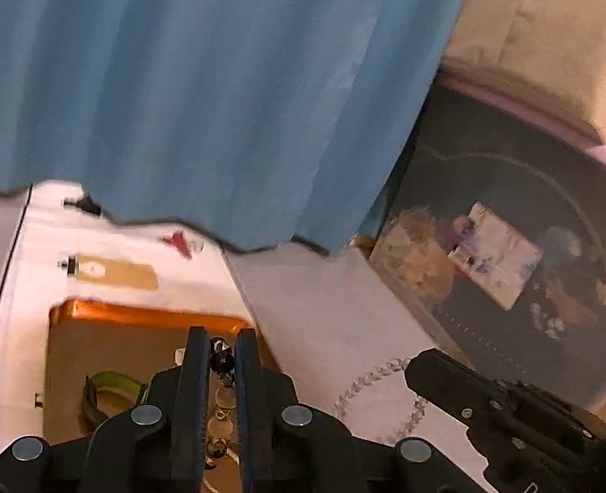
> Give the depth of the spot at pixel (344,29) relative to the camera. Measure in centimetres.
About 49.5 cm from the camera.
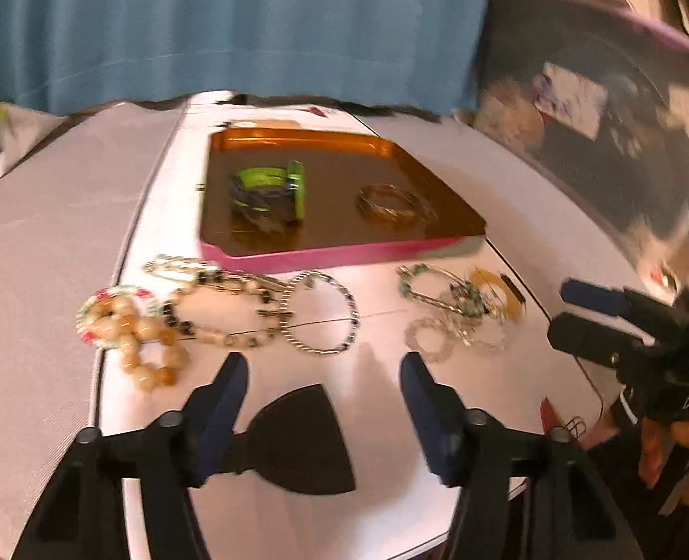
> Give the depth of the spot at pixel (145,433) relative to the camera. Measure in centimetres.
About 6.1 cm from the camera.
